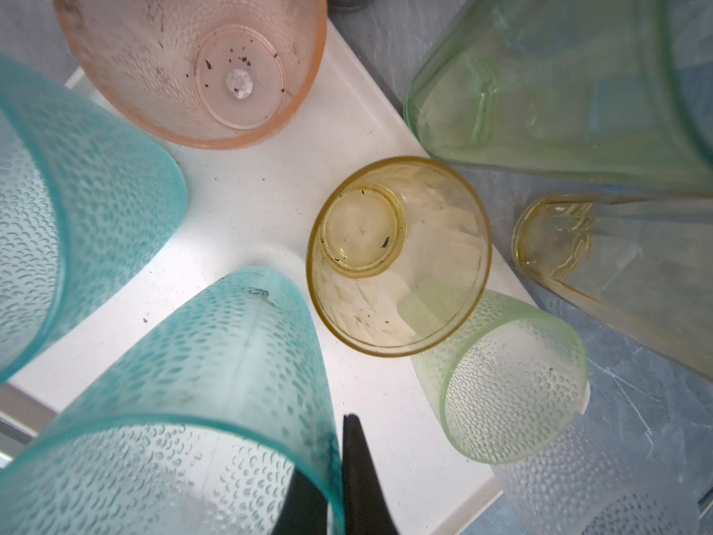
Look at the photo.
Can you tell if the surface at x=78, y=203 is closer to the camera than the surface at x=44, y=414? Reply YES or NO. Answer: YES
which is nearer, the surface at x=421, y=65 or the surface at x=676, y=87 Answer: The surface at x=676, y=87
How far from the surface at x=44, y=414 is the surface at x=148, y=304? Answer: 9.1 cm
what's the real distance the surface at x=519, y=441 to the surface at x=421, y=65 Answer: 19.4 cm
